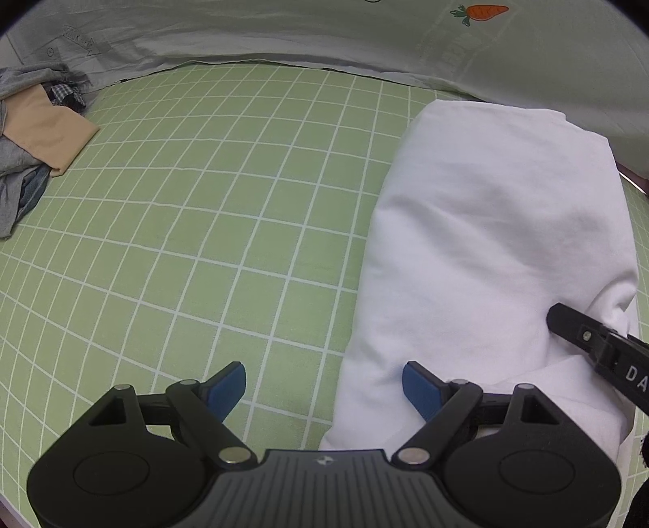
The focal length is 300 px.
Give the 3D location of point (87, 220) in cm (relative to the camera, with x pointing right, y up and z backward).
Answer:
(-24.6, 7.7, -23.7)

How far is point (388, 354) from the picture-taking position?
15.2 centimetres

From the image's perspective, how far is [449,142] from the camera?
0.567ft

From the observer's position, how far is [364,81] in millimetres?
334

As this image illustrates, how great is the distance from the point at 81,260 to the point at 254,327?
193 millimetres

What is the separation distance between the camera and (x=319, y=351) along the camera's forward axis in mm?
200

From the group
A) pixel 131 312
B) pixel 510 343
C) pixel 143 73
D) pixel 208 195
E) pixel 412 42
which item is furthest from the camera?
pixel 143 73

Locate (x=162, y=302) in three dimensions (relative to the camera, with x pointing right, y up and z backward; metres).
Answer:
(-0.123, -0.006, -0.208)

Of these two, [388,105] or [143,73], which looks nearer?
[388,105]

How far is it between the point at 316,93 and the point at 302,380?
12.95 inches

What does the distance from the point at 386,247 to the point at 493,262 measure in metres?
0.067

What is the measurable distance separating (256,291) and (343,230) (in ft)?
0.275

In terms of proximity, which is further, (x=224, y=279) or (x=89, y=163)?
(x=89, y=163)

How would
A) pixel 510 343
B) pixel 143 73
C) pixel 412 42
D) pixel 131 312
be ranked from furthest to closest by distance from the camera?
pixel 143 73
pixel 412 42
pixel 131 312
pixel 510 343

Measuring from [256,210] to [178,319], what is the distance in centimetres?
10.8

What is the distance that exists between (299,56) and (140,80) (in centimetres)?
28.7

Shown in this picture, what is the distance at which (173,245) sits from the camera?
0.227 meters

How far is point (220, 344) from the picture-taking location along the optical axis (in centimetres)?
19.8

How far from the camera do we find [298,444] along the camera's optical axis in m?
0.176

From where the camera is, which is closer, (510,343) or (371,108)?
(510,343)

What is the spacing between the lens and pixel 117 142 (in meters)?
0.284

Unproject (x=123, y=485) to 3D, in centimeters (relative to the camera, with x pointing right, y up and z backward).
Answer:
(-4.1, -3.9, -4.2)

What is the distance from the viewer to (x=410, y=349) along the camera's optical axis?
0.498 ft
